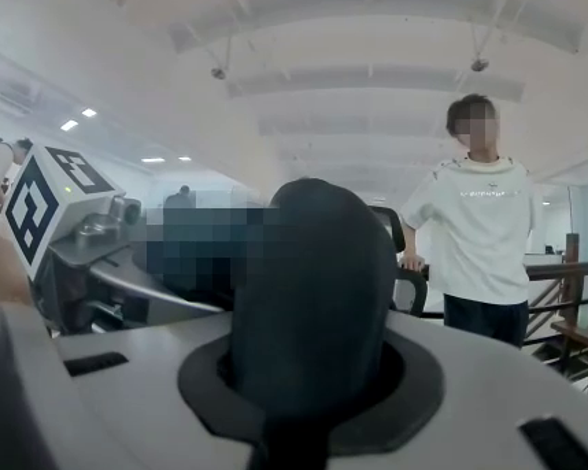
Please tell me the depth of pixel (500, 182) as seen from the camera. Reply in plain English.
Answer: From the lens, pixel (500, 182) is about 60.4 centimeters away.
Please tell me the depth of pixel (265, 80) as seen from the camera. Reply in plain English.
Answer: From the lens, pixel (265, 80) is about 315.5 centimeters away.
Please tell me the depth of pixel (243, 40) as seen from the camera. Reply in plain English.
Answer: From the lens, pixel (243, 40) is about 222.2 centimeters away.
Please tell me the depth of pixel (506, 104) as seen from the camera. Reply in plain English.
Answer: From the lens, pixel (506, 104) is about 199.4 centimeters away.
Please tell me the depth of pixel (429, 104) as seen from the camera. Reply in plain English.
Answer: From the lens, pixel (429, 104) is about 283.0 centimeters away.
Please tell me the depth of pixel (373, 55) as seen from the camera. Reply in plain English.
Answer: From the lens, pixel (373, 55) is about 218.2 centimeters away.
